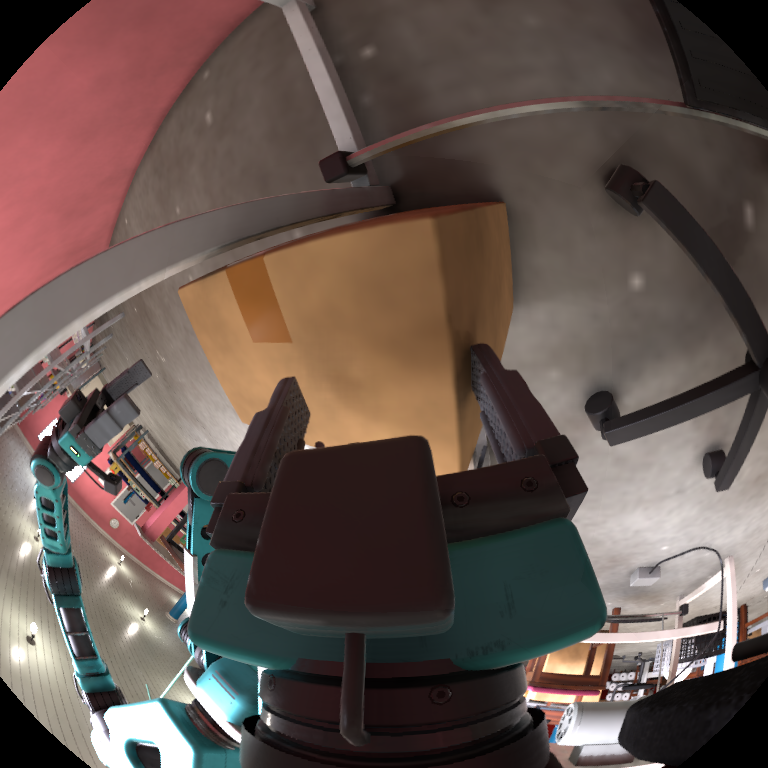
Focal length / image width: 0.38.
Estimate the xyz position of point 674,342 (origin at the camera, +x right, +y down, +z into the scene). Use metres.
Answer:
(0.448, -0.064, 0.285)

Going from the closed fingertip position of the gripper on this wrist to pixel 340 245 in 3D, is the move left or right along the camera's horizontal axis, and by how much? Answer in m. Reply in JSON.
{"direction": "left", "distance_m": 0.020}

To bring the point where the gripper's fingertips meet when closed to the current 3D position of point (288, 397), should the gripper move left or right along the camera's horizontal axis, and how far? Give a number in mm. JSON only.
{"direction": "left", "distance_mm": 49}

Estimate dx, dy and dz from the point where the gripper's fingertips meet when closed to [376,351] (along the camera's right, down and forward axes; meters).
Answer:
(-0.004, -0.015, -0.014)

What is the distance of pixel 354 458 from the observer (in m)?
0.053

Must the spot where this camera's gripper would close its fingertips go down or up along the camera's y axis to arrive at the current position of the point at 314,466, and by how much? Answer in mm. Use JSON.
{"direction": "down", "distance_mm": 17}

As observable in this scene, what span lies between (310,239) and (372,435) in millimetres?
124

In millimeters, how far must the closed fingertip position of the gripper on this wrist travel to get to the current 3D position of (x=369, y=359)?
17

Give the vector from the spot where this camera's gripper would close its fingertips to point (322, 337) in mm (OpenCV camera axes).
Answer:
(-34, -24, -2)

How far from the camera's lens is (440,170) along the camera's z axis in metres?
0.325

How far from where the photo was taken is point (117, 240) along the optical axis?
86.0cm

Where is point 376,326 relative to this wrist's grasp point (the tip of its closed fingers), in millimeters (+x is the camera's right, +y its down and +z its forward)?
(-4, -26, -23)

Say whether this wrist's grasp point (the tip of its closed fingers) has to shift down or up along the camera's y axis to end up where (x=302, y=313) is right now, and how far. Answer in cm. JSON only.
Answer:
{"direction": "up", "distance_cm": 3.7}

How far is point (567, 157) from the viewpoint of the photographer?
237 millimetres

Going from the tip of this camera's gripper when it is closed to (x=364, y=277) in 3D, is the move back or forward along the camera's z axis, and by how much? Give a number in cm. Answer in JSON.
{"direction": "back", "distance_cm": 3.6}

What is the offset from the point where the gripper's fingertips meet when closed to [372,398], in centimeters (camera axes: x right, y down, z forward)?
(-0.7, 1.0, 0.8)

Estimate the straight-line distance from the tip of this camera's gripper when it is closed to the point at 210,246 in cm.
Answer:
15.3

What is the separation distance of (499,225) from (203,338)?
30.6 centimetres

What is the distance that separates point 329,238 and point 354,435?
5.06 inches

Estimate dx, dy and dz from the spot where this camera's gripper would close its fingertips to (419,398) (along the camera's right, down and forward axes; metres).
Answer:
(0.018, 0.009, -0.009)
